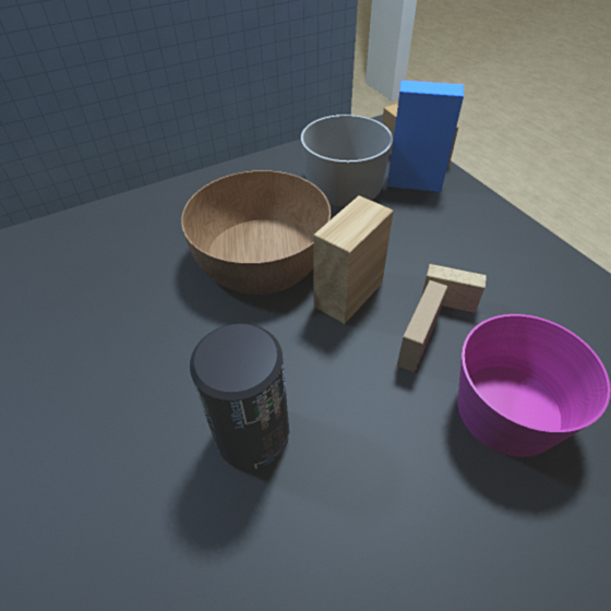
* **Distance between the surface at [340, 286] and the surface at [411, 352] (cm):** 9.4
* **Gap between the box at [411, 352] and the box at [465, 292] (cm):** 1.3
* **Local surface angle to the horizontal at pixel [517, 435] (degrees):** 81
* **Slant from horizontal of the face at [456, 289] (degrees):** 90
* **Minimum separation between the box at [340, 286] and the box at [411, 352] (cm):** 5.7
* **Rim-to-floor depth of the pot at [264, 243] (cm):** 6.3
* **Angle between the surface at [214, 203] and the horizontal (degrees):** 81
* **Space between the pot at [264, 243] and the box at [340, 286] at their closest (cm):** 1.8
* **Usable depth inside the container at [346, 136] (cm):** 6.9
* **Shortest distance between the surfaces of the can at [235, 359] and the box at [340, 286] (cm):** 12.2
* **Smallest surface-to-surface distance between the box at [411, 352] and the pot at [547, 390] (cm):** 3.6
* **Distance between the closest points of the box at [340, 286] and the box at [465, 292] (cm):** 4.6
